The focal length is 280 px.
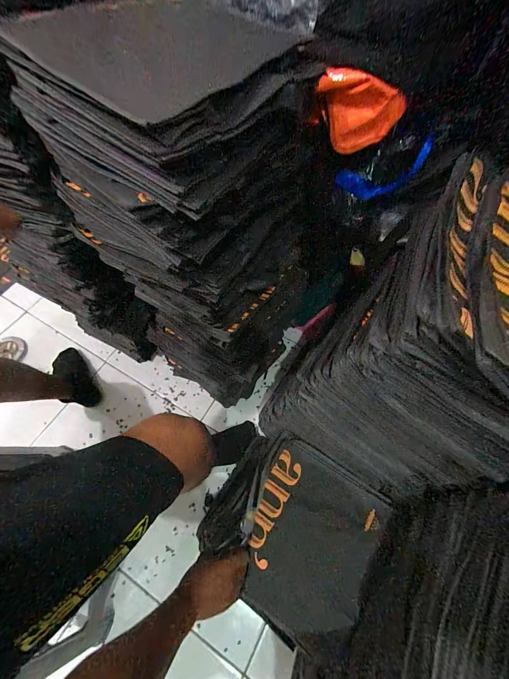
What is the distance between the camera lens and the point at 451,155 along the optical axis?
0.50 metres

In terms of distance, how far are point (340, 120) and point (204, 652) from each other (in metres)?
1.13

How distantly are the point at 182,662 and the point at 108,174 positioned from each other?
0.99 metres

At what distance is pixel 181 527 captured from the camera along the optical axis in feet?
2.47

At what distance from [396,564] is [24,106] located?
3.013 feet

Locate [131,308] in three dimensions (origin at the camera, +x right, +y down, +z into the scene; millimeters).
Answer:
(-303, -78, 686)

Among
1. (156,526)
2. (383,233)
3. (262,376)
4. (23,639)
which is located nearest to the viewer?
(23,639)

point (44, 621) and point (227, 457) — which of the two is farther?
point (227, 457)

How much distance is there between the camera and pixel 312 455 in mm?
675

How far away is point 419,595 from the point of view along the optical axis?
0.48 meters

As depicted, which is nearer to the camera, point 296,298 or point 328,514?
point 328,514

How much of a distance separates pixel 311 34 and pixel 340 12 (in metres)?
0.05

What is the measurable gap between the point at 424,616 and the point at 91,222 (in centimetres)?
86.2

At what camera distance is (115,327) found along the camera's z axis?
77.9cm

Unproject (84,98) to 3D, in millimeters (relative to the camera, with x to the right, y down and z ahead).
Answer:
(-175, -248, 285)

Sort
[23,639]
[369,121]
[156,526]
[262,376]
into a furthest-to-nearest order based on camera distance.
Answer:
[262,376]
[156,526]
[369,121]
[23,639]

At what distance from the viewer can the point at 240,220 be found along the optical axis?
0.48 metres

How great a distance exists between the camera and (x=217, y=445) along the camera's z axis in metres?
0.85

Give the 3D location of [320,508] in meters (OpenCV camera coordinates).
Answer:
(0.152, 0.387, 0.636)

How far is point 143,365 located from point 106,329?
0.745ft

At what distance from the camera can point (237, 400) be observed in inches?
35.42

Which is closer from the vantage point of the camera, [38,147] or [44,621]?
[44,621]

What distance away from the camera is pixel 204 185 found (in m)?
0.37
